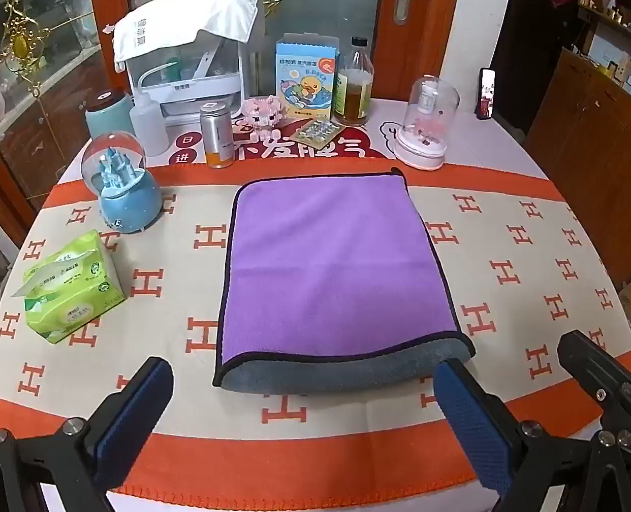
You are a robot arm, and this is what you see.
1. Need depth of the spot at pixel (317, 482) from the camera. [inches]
It's 9.7 inches away.
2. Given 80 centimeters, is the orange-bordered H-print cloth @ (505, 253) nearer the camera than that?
Yes.
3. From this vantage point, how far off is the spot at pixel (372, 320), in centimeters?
Estimated at 35.8 centimeters.
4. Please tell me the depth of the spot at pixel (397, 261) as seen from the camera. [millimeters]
I'd estimate 413 millimeters.
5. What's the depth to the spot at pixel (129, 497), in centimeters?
Depth: 20.7 centimeters.
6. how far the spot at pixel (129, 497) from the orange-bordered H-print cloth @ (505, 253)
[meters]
Roughly 0.614 meters.
